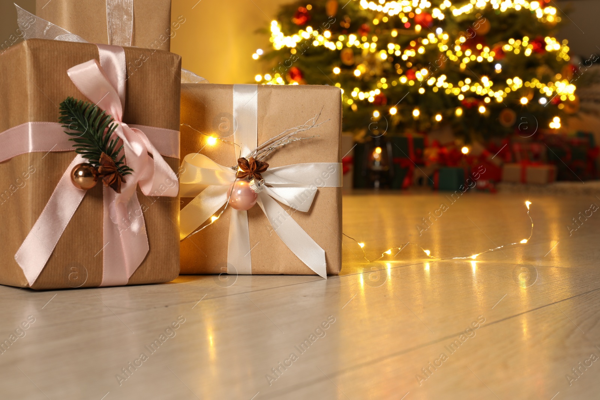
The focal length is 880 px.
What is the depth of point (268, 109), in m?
0.912
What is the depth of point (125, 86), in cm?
84.1
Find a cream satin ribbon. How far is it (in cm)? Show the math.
Pixel: (276, 187)
Edges: (197, 153), (325, 277)
Apparent size = sqrt((325 - 197)^2 + (277 - 153)^2) = 178 px
Real size: about 18.4 cm
Distance from the camera = focal length * real size / apparent size = 880 * 18.4 / 178 = 91.0 cm
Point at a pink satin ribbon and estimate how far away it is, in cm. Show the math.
Pixel: (115, 203)
Edges: (101, 284), (113, 47)
Apparent size = sqrt((113 - 101)^2 + (284 - 47)^2) = 237 px
Real size: about 22.5 cm
Distance from the camera = focal length * real size / apparent size = 880 * 22.5 / 237 = 83.5 cm
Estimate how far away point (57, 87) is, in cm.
81.5
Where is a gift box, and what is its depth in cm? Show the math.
Pixel: (282, 179)
Edges: (257, 86), (264, 273)
Apparent size = sqrt((264 - 257)^2 + (273 - 86)^2) = 187 px
Real size: about 19.5 cm
Distance from the camera = focal length * real size / apparent size = 880 * 19.5 / 187 = 91.8 cm
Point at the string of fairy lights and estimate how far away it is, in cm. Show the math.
Pixel: (428, 252)
Edges: (363, 254), (533, 234)
Apparent size = sqrt((533 - 363)^2 + (254 - 234)^2) = 171 px
Real size: about 20.7 cm
Distance from the camera = focal length * real size / apparent size = 880 * 20.7 / 171 = 106.5 cm
